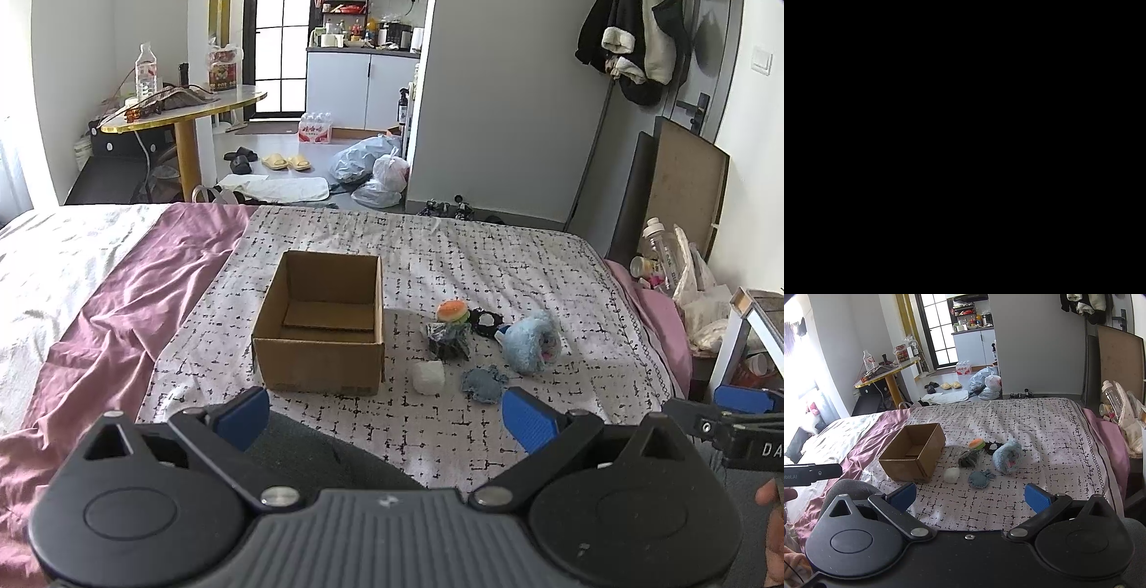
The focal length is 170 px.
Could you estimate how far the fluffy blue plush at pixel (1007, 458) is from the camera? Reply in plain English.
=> The fluffy blue plush at pixel (1007, 458) appears at a camera distance of 43.5 centimetres.
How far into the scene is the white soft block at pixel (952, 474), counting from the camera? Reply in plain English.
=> From the lens, the white soft block at pixel (952, 474) is about 46.7 centimetres away.
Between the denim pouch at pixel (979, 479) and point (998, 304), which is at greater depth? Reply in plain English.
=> Of the denim pouch at pixel (979, 479) and point (998, 304), the one sitting further away is point (998, 304).
